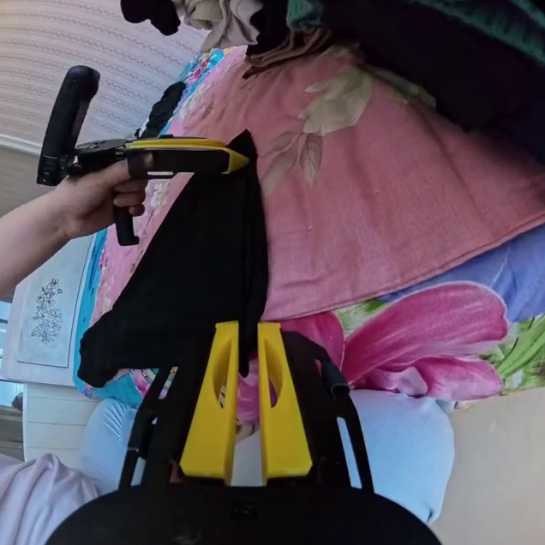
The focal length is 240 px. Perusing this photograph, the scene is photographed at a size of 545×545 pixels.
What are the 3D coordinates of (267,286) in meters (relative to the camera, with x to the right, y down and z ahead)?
(-0.004, 0.011, 0.194)

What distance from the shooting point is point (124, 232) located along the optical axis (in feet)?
0.841

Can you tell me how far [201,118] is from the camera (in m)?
0.488

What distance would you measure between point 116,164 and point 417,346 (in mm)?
274

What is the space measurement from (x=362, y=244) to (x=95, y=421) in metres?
0.846

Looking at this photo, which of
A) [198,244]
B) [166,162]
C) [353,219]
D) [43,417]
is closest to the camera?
[353,219]

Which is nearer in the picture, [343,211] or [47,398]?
[343,211]

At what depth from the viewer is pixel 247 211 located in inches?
8.86

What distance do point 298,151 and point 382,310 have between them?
0.156 meters

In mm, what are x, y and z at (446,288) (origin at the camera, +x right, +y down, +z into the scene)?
(91, 4, 109)

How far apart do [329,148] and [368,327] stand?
0.141 metres

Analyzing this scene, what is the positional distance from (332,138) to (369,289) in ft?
0.419

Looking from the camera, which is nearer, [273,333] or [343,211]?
[273,333]

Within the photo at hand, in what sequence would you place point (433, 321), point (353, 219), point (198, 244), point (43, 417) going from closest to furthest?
point (433, 321), point (353, 219), point (198, 244), point (43, 417)

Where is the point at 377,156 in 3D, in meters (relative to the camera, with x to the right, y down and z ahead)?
(0.073, -0.082, 0.153)

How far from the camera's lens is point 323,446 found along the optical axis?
0.183 feet

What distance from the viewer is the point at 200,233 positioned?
278 millimetres

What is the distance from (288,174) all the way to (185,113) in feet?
1.960

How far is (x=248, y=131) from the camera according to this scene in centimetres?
28.2

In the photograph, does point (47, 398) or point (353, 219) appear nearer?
point (353, 219)

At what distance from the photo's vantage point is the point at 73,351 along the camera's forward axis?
124.7 cm

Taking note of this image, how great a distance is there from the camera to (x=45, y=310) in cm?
119.5

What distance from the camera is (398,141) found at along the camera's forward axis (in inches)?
5.63
